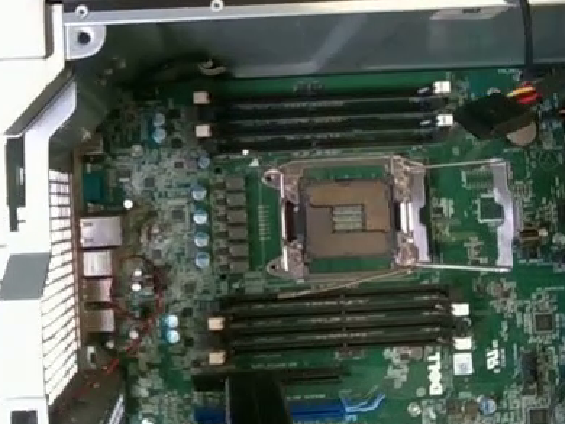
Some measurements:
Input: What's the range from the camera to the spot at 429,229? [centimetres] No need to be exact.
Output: It's about 37 cm away.
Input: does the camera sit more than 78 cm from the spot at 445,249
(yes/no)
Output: no
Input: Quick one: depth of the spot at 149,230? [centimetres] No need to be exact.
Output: That's 35 cm.
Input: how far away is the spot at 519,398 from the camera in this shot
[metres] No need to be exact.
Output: Maybe 0.38 m.
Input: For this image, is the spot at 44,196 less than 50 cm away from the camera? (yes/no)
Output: yes
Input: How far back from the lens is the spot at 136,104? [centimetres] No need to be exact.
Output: 35 cm.
